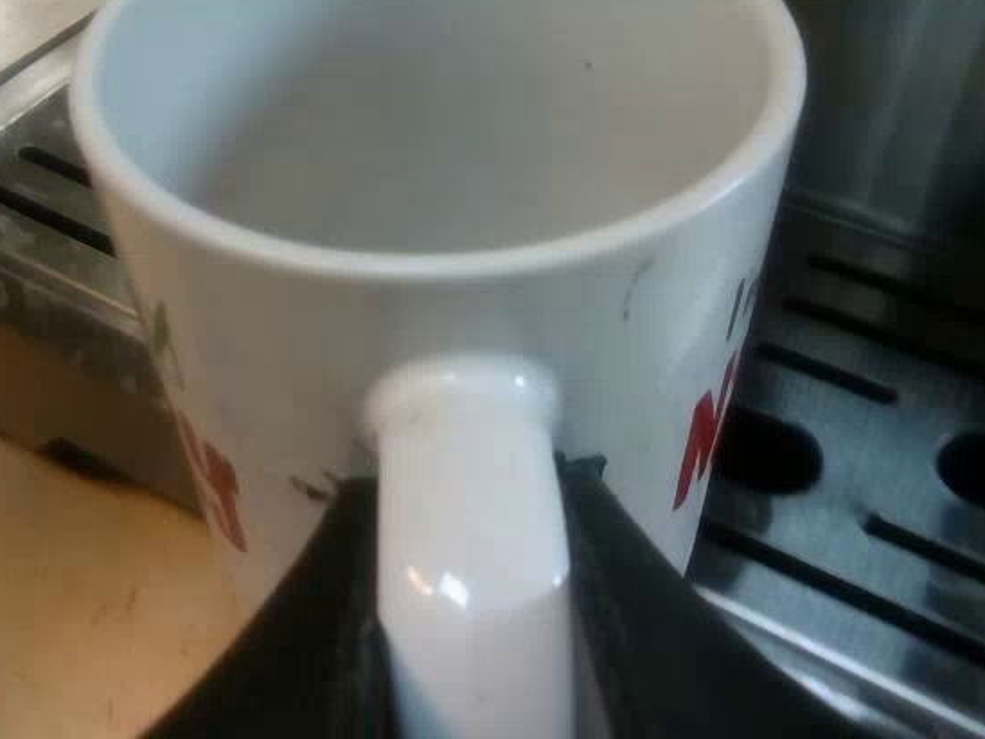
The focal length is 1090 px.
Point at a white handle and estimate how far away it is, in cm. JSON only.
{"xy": [470, 518], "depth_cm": 9.4}
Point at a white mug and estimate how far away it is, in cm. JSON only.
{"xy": [434, 144], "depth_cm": 17.2}
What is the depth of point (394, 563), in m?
0.091
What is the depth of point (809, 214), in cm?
26.1
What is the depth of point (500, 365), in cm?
10.6
